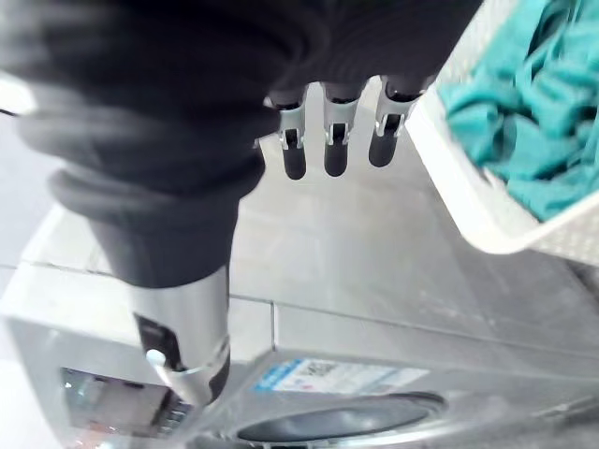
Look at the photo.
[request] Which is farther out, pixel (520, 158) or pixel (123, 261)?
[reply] pixel (520, 158)
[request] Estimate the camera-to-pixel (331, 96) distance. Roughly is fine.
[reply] 6 in
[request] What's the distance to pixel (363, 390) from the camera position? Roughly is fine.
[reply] 10 in
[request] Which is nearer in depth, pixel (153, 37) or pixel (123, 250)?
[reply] pixel (153, 37)
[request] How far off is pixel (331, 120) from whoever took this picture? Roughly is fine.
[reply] 7 in
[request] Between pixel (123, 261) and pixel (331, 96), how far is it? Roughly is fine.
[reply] 5 in
